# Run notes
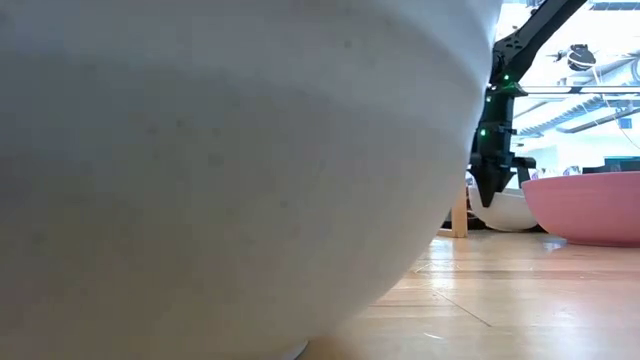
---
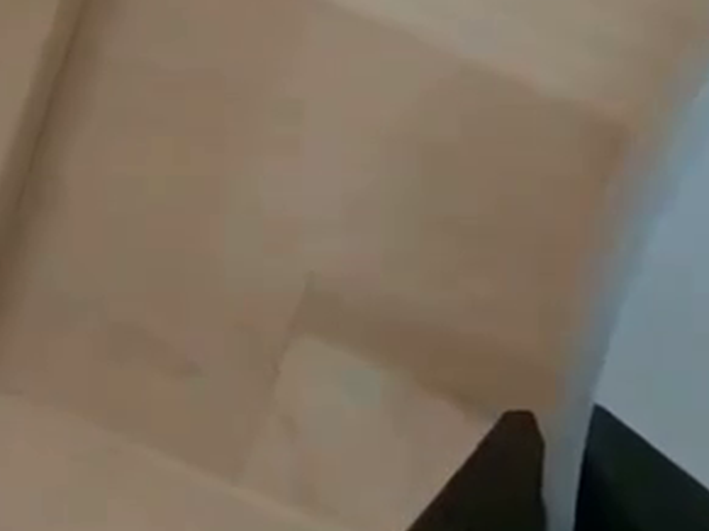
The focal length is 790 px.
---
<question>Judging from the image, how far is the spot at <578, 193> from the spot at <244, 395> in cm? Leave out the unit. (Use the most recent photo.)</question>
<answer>7.3</answer>
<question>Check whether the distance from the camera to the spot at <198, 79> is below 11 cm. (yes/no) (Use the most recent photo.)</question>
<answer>No</answer>
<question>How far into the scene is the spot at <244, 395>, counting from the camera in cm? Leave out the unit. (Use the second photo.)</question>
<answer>15.4</answer>
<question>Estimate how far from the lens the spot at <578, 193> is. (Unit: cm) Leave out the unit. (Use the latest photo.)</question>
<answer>14.0</answer>
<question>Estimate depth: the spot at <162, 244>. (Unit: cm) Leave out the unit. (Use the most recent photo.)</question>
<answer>15.2</answer>
